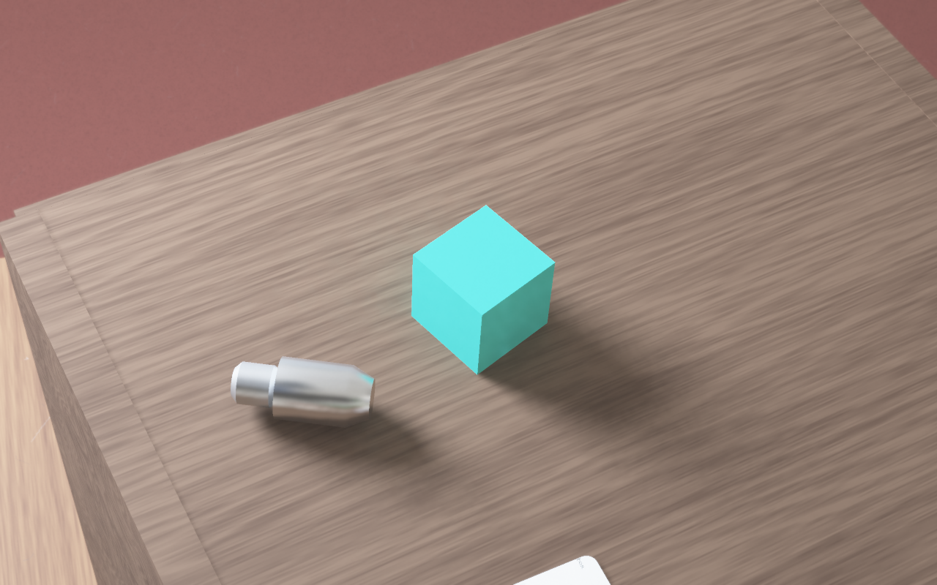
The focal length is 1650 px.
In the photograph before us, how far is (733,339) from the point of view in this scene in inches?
21.15

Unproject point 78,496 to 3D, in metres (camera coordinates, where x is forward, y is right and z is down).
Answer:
(0.659, -0.156, 0.082)

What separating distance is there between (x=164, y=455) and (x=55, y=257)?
88mm

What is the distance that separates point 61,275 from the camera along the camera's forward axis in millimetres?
541

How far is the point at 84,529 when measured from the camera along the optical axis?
69.6 cm

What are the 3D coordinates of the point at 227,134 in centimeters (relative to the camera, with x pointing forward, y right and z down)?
(182.4, -26.6, -17.4)

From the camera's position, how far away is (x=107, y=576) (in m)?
0.674

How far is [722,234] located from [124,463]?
0.214 m

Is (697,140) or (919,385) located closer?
(919,385)

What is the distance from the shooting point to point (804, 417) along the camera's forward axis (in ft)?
1.703

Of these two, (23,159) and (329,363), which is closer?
(329,363)

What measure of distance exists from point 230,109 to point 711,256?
1350mm

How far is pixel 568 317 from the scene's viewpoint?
0.540 m

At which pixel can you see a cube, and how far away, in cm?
(482, 289), 50.6 cm

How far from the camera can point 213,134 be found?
1.823 meters

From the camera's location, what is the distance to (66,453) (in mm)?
632

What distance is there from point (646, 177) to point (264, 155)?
0.441 ft

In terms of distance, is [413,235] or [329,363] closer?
[329,363]
